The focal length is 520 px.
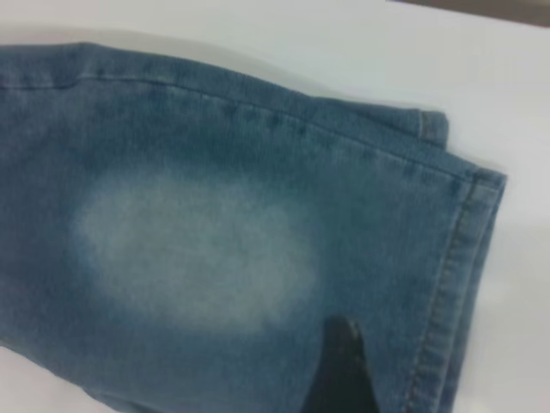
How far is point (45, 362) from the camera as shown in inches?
14.17

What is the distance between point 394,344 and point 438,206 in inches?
3.76

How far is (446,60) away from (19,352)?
0.361 m

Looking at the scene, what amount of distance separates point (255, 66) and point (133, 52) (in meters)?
0.091

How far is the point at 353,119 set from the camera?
364mm

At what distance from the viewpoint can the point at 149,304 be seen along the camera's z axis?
34.8 centimetres

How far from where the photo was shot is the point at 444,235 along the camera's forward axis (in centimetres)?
34.6

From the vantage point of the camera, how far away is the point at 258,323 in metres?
0.341

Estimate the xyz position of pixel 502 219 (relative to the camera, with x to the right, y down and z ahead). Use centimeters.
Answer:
(15.2, 0.6, 34.7)

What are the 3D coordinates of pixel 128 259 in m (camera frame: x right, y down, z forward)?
(-0.096, 0.033, 0.355)

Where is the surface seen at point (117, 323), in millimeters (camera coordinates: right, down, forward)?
(-102, 74, 349)

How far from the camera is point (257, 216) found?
0.352m

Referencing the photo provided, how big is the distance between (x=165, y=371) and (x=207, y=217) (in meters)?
0.104

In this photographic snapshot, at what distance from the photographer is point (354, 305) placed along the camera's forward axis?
340 mm

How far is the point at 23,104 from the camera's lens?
39.2cm

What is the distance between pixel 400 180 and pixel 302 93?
0.100 metres

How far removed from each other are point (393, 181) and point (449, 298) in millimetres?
85

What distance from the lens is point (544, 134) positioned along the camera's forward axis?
34.8 centimetres
